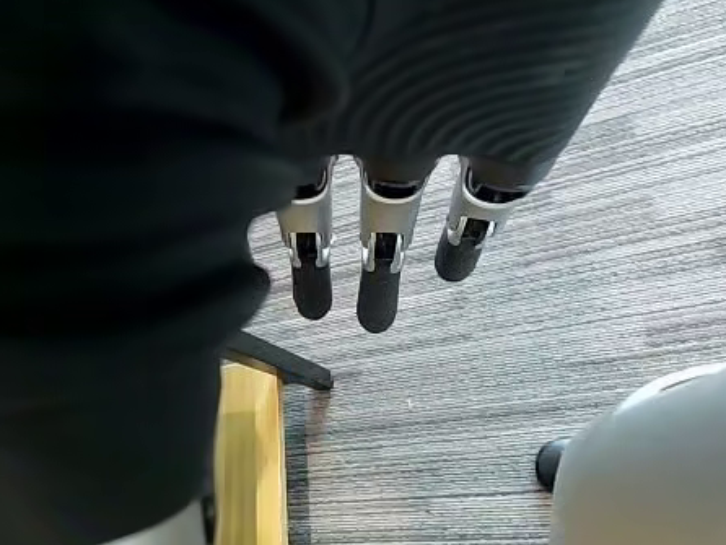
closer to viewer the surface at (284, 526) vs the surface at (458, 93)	The surface at (458, 93)
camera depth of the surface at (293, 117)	5.9 cm
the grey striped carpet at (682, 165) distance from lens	54.2 cm
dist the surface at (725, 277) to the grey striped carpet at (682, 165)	12.8 cm
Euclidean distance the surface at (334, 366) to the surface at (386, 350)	7.0 cm
